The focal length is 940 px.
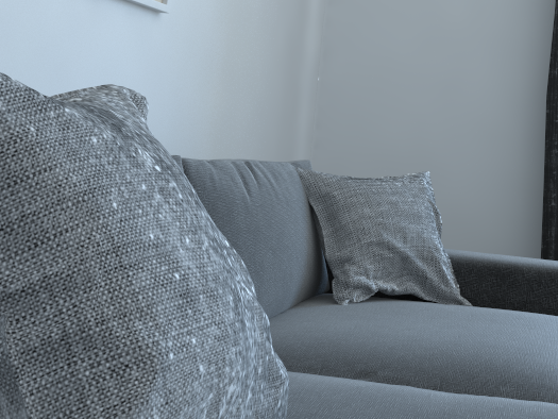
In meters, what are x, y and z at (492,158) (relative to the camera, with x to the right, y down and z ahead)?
(0.88, -0.20, 3.86)

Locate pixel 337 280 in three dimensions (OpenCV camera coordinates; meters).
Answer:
(0.15, 0.17, 2.43)

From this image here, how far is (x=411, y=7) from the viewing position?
3.92 m

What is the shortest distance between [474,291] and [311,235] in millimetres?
502

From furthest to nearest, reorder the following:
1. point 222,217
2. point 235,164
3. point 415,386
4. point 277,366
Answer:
point 235,164
point 222,217
point 415,386
point 277,366

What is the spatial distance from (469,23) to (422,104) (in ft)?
1.30

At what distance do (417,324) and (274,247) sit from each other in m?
0.36

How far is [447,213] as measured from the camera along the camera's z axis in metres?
3.92

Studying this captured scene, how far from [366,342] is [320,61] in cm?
230

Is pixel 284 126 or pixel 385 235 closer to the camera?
pixel 385 235

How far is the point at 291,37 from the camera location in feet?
11.8

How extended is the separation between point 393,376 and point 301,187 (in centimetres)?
82

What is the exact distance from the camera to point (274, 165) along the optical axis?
240 centimetres

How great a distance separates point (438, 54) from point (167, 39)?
1.69 m

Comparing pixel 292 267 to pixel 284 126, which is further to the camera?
pixel 284 126

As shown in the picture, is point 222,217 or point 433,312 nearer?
point 222,217

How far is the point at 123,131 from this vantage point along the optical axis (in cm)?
110

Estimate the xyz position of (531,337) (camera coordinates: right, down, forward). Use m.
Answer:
(0.55, 0.27, 2.06)

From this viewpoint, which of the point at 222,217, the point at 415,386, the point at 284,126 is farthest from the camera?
the point at 284,126

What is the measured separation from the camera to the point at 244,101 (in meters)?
3.19

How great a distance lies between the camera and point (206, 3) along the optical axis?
2754 mm

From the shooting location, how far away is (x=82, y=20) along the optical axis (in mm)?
2092

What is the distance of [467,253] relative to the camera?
2.72 m
